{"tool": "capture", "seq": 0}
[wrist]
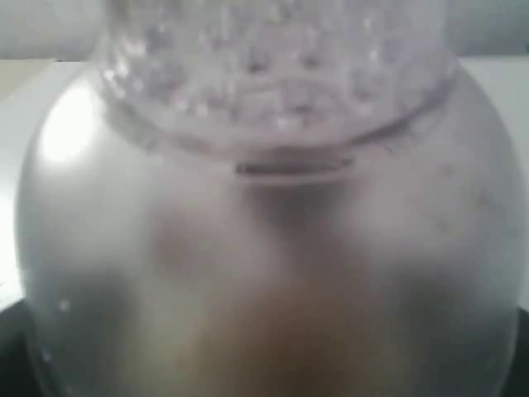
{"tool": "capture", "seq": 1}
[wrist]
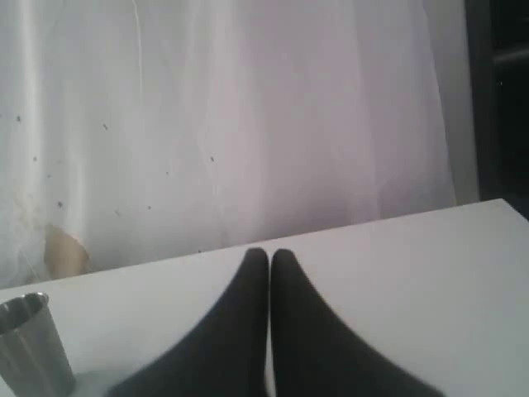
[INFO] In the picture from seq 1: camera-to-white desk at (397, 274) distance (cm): 59
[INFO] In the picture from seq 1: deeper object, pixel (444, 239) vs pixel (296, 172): pixel (296, 172)
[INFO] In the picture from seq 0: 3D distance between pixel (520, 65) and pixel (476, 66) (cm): 4
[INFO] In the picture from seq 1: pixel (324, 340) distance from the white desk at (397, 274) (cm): 56
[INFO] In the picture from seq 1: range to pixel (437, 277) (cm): 57
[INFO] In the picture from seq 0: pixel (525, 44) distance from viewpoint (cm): 48
